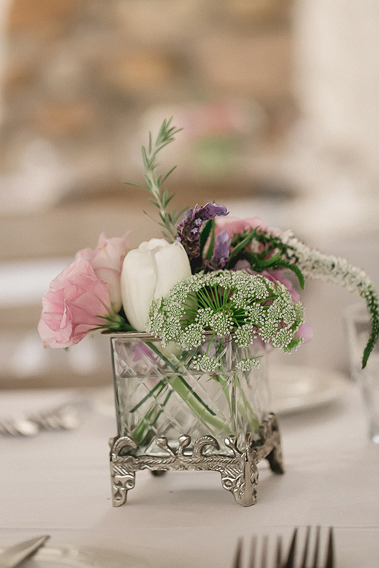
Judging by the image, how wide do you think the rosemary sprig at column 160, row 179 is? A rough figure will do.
3cm.
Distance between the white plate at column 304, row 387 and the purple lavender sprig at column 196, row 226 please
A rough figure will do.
32cm.
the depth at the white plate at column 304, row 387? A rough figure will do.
88cm.
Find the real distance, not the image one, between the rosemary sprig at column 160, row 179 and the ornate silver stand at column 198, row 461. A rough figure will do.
19cm.
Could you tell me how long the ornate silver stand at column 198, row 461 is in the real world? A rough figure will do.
11cm.
